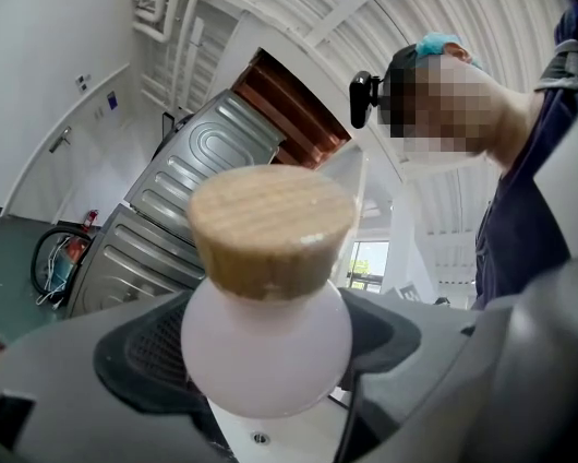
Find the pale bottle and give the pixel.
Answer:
[267, 352]

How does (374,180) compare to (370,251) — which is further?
(370,251)

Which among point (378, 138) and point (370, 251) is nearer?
point (378, 138)

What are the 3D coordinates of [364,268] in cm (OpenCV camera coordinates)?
(212.1, 103.6, 447.9)

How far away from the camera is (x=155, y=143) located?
2542mm

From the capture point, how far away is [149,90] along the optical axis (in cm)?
126.9

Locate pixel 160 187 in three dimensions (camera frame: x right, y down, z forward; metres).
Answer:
(-0.519, -0.173, 0.533)

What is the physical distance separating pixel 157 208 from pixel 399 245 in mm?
2162

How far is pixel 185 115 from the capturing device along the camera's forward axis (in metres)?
1.70

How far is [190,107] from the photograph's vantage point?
1692 millimetres

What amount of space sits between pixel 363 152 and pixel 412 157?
675 mm

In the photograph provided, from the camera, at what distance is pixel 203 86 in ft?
4.68

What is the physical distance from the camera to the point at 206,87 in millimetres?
1446

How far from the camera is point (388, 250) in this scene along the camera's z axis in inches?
70.98

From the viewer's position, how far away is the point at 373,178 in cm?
186.9

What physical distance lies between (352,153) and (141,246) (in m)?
2.00

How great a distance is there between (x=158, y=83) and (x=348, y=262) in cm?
296.8

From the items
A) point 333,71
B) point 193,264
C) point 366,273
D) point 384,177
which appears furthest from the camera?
point 366,273
